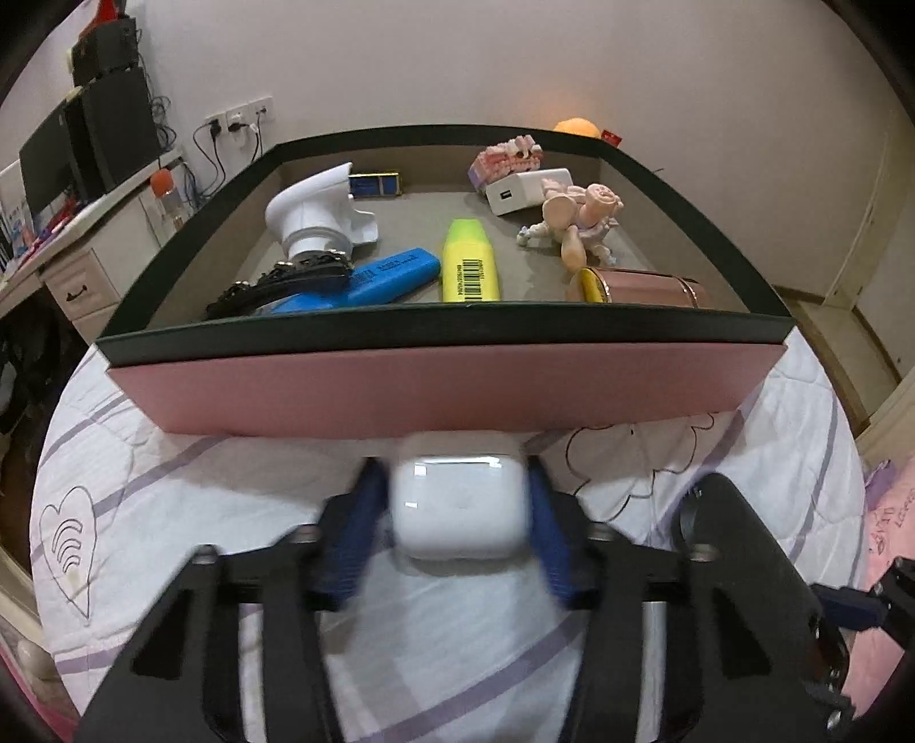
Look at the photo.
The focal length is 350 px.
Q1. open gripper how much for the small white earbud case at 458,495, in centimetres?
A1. roughly 4.1 cm

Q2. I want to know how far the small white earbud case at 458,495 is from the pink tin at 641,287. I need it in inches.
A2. approx 3.7 in

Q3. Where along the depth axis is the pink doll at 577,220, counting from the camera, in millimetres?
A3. About 153 mm.

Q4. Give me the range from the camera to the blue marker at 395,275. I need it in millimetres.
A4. Maybe 161 mm.

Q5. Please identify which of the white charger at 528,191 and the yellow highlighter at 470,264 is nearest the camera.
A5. The yellow highlighter.

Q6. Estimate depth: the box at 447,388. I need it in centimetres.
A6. Around 10.3 cm.

